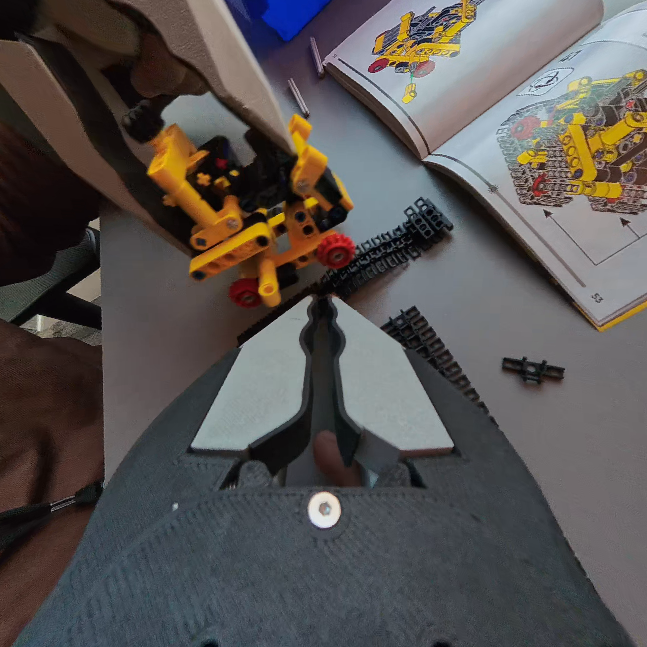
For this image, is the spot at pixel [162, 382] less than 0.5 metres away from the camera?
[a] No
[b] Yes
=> b
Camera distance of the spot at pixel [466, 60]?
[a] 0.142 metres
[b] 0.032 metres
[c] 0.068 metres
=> a
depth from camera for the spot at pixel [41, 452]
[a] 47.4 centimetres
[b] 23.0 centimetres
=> b
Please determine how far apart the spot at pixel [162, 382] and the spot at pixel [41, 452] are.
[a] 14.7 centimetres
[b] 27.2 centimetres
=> a
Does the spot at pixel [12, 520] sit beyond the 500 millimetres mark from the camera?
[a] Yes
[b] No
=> b
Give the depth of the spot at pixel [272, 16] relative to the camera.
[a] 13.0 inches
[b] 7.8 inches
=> b
